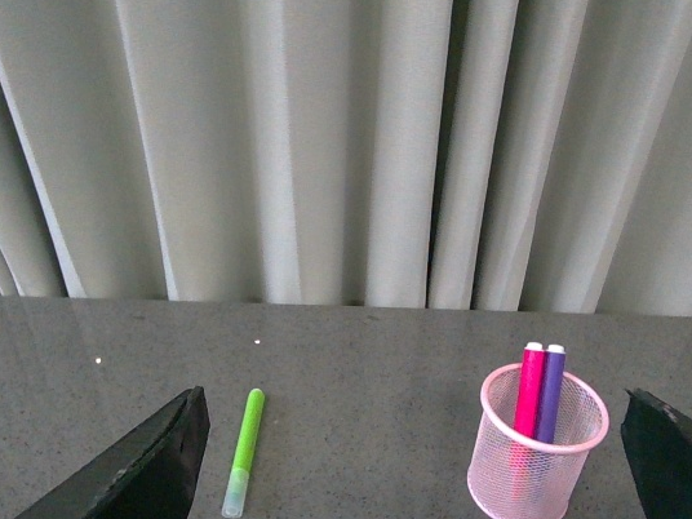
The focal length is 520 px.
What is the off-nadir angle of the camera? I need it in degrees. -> 64
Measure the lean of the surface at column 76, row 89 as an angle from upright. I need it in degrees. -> 3
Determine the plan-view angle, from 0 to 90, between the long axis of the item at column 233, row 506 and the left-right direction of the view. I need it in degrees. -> 90
